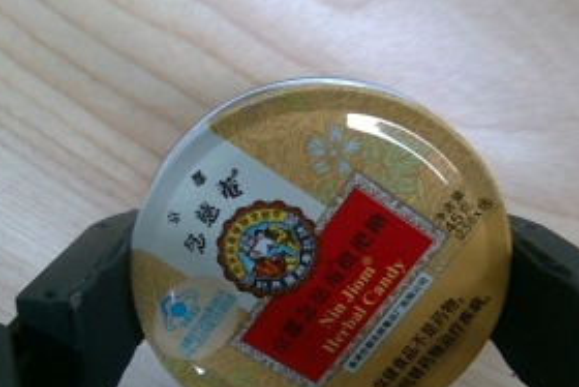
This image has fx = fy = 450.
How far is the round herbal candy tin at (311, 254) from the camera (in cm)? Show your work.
True span ≈ 5.9 cm
Endpoints: (152, 188), (490, 329)
Span in pixels = √((490 - 152)² + (329 - 188)²) = 366 px
Distance = focal length × true span / span in pixels = 450 × 5.9 / 366 = 7.3 cm
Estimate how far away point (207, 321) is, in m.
0.073
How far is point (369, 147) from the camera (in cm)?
6.5
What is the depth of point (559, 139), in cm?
10.9
